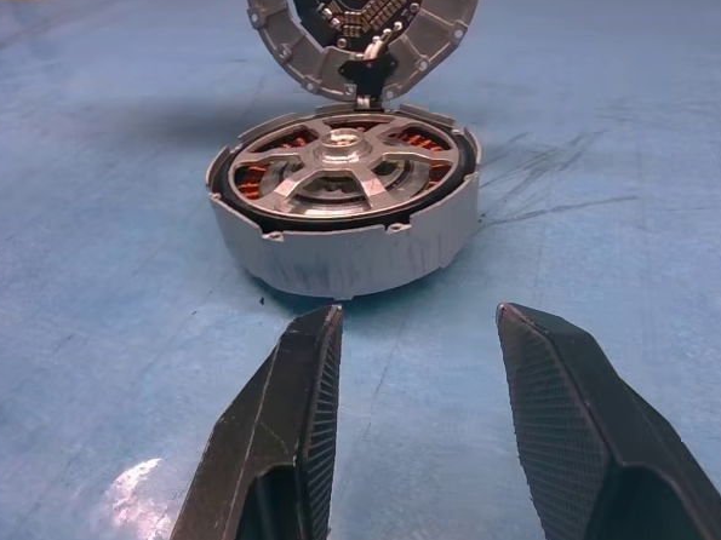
Query: Point 87,489 is how far from the camera?
Result: 12.0 cm, roughly.
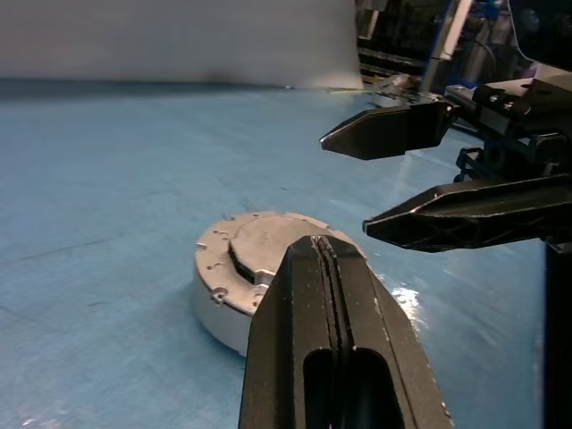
Query: Point 358,345 is how far from the camera?
Result: 6.1 cm, roughly.
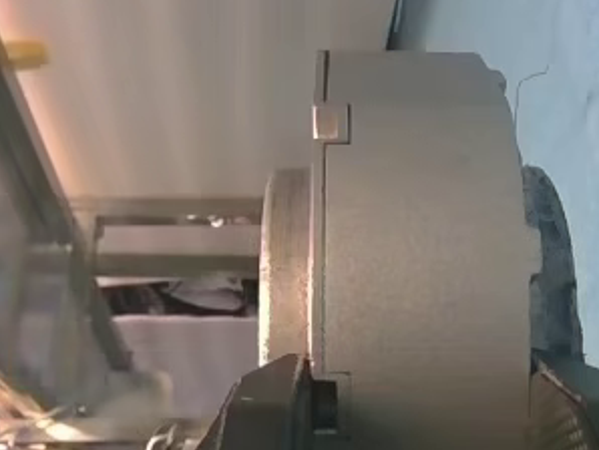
Query: Point 535,294 is how far from the camera?
Result: 9.6 cm, roughly.
